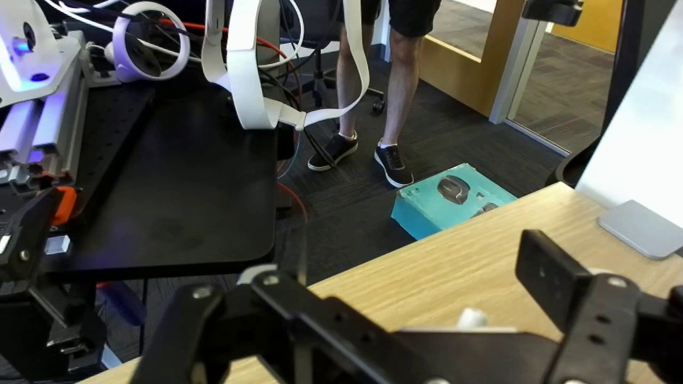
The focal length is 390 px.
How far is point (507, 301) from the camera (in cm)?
29.4
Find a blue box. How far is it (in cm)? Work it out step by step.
Pixel: (454, 196)
Edge pixels: (396, 220), (491, 181)
Apparent size = √((491 − 396)² + (220 − 181)²) = 103 px
Physical size ≈ 17.7 cm
Depth = focal length × physical size ÷ apparent size = 390 × 17.7 ÷ 103 = 67.0 cm
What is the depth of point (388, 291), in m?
0.297
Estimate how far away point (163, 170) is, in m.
0.390
